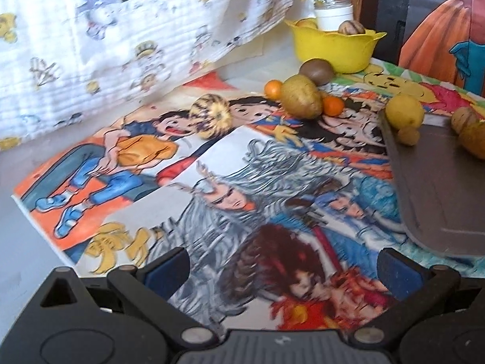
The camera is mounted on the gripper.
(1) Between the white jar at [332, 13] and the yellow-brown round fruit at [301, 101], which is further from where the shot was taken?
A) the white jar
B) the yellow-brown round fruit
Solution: A
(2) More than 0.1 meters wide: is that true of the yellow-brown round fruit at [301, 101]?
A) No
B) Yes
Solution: A
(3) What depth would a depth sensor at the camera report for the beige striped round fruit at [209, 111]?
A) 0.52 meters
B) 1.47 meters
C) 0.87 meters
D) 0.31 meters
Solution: D
